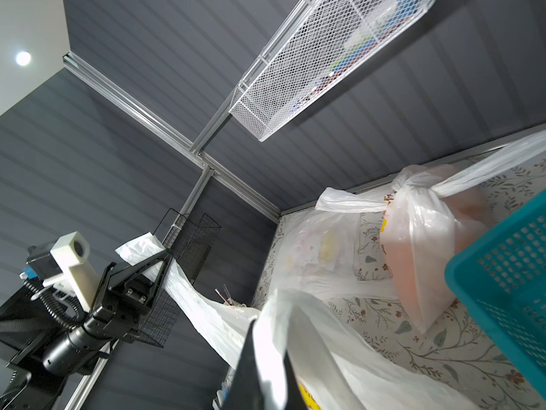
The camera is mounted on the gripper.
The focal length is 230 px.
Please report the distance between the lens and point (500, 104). It's roughly 455mm from the lens.
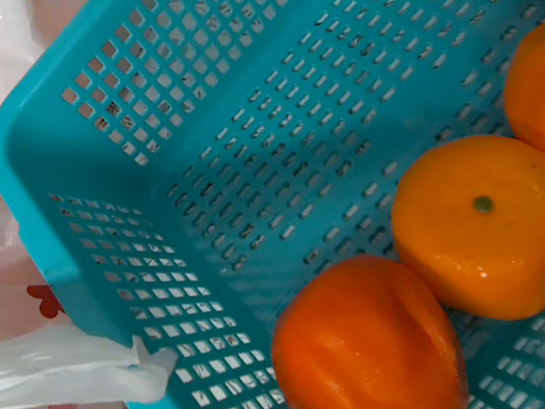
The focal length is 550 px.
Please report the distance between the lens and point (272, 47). It's roughly 343mm from the lens.
